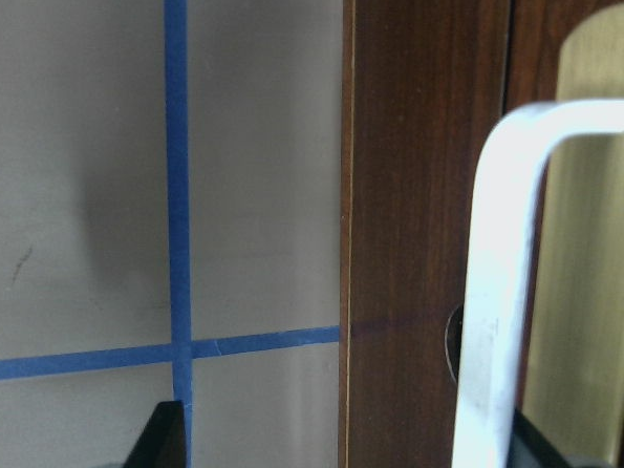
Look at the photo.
> Compute the left/right, up/down and forward/back components of the move to the white metal handle @ (520,144), in the hand frame.
Right: 0.041 m / up: 0.083 m / back: 0.037 m
